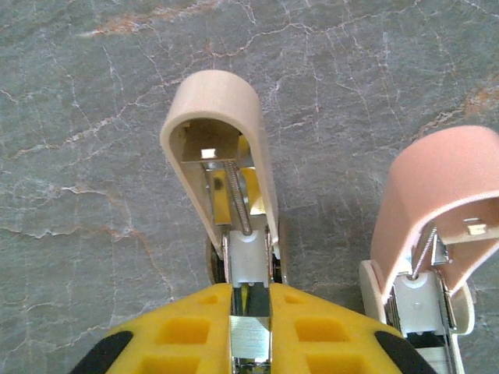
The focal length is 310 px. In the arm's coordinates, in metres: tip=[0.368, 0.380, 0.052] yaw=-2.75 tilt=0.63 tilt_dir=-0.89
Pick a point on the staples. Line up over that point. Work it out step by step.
Staples: pixel (249, 344)
Where the gripper would land: (259, 292)
Error right in the picture ≈ -0.004 m
Error up in the picture ≈ -0.018 m
Picture right, in the arm's axes = (cos(yaw), sin(yaw)) = (cos(-2.75), sin(-2.75)) = (-0.924, -0.382)
Picture up, in the arm's axes = (-sin(yaw), cos(yaw)) = (0.382, -0.924)
Move = error right × picture right + error up × picture up = -0.004 × (-0.924, -0.382) + (-0.018) × (0.382, -0.924) = (-0.003, 0.018) m
Target = tip + move = (0.368, 0.380) + (-0.003, 0.018) = (0.365, 0.398) m
Length of the move = √((-0.003)² + 0.018²) = 0.018 m
Already lined up (within 0.02 m)? 0.018 < 0.02, so yes
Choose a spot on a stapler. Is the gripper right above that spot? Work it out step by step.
Stapler: pixel (222, 149)
Where the gripper would land: (259, 292)
Error right in the picture ≈ 0.000 m
Error up in the picture ≈ 0.039 m
Picture right, in the arm's axes = (cos(yaw), sin(yaw)) = (cos(-2.75), sin(-2.75)) = (-0.924, -0.382)
Picture up, in the arm's axes = (-sin(yaw), cos(yaw)) = (0.382, -0.924)
Move = error right × picture right + error up × picture up = 0.000 × (-0.924, -0.382) + 0.039 × (0.382, -0.924) = (0.015, -0.036) m
Target = tip + move = (0.368, 0.380) + (0.015, -0.036) = (0.383, 0.344) m
Length of the move = √(0.015² + (-0.036)²) = 0.039 m
Lined up (within 0.02 m)? 0.039 ≥ 0.02, so no
